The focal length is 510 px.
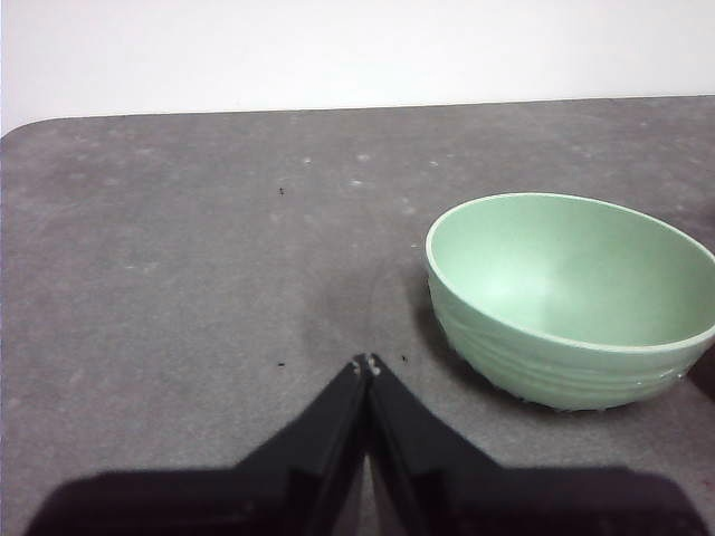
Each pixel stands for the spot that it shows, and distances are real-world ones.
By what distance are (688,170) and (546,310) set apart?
361mm

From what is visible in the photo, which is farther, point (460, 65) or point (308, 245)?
point (460, 65)

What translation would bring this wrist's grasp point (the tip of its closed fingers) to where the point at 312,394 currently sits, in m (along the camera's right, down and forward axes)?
(-0.030, 0.044, 0.154)

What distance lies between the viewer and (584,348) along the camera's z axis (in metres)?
0.208

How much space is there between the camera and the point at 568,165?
577 millimetres

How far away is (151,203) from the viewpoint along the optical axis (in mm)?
490

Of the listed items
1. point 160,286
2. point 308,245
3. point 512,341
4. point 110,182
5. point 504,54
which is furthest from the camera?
point 504,54

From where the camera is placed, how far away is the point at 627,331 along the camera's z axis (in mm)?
301

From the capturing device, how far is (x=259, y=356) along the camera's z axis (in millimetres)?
313

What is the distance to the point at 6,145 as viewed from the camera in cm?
63.1

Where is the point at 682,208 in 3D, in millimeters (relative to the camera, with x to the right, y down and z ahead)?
(301, -58, 487)

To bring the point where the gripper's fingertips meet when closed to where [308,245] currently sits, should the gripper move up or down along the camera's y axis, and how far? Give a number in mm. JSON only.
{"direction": "up", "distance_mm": 47}

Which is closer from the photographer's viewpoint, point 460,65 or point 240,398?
point 240,398

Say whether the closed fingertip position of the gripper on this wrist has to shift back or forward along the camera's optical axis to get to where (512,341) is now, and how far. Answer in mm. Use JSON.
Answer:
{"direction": "forward", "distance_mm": 92}

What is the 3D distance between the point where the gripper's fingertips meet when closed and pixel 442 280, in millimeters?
125

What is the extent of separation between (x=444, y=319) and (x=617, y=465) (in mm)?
108

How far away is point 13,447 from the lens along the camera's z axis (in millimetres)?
256

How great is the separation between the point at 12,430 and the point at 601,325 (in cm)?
33.6

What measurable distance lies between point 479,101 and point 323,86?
0.815 feet

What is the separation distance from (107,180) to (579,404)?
1.645 ft

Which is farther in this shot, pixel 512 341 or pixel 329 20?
pixel 329 20

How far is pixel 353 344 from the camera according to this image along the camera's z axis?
1.059 feet

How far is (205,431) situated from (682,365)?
230 millimetres

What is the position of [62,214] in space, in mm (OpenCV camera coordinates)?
(-280, -50, 470)

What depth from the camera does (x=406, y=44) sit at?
746 mm

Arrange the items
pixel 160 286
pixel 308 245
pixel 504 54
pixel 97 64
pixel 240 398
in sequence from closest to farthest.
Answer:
1. pixel 240 398
2. pixel 160 286
3. pixel 308 245
4. pixel 97 64
5. pixel 504 54

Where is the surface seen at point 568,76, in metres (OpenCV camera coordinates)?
(0.318, -0.304, 0.804)
